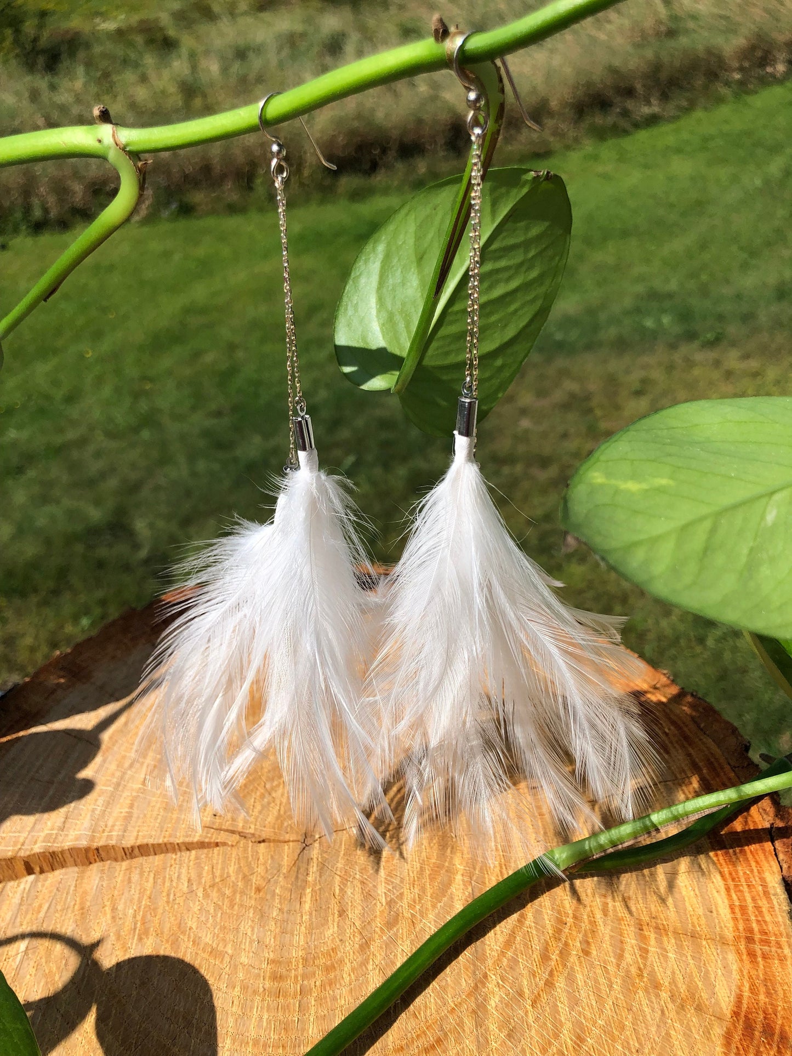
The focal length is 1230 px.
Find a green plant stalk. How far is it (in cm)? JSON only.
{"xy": [455, 224], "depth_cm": 18.4}
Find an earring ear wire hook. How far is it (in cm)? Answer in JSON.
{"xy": [304, 127], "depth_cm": 19.2}
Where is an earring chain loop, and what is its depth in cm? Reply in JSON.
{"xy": [288, 298], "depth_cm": 20.6}
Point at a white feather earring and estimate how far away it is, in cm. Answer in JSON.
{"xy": [497, 645], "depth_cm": 22.0}
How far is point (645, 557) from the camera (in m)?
0.161
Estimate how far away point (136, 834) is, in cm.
24.7
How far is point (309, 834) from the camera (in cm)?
24.6
